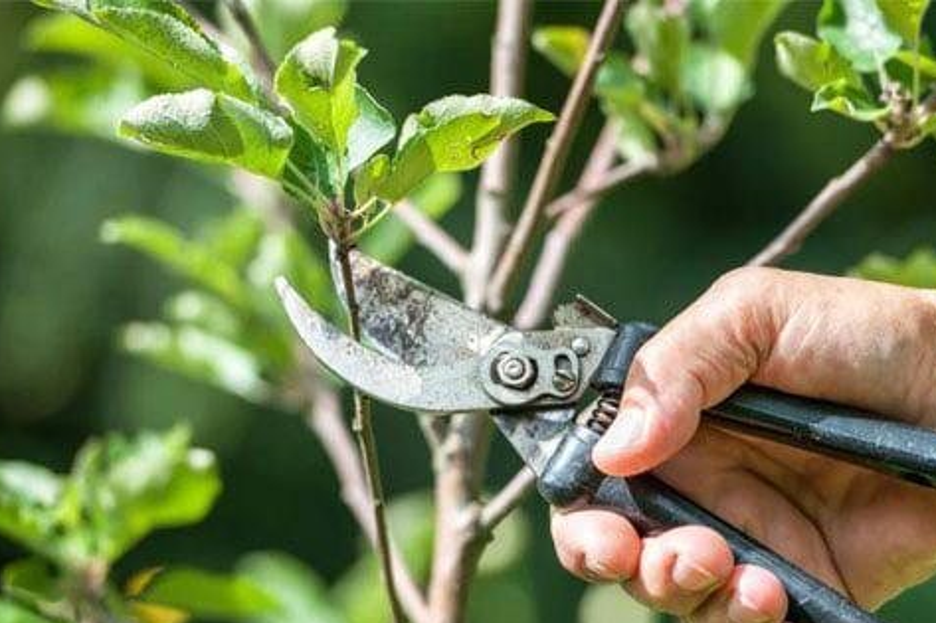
What is the direct line distance between the curved cutting blade at [394, 372] and the pruning shears at [580, 410]?
=> 63 millimeters or so.
Give me the range from the camera to the curved cutting blade at [394, 372].
=> 755 millimeters or so.
